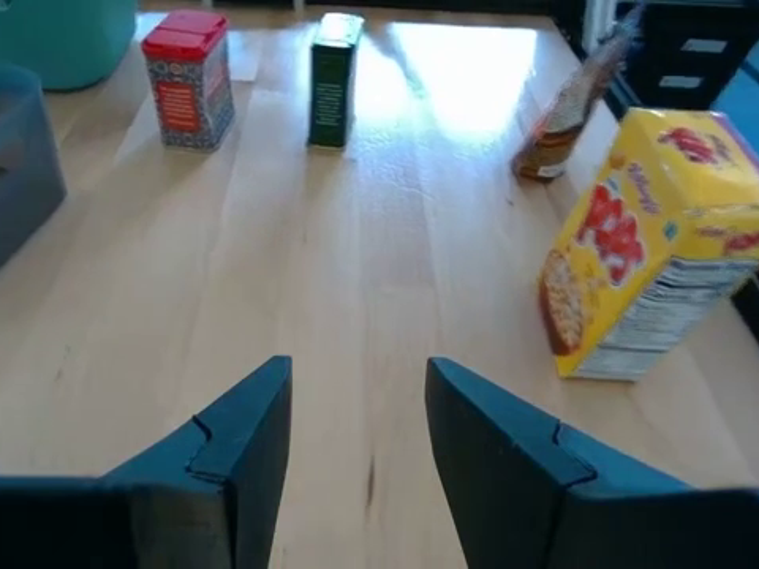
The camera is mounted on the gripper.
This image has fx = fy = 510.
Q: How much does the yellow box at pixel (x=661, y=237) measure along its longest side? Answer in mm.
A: 126 millimetres
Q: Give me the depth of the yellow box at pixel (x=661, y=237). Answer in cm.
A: 20.3 centimetres
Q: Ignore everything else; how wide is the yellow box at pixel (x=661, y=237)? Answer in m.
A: 0.078 metres
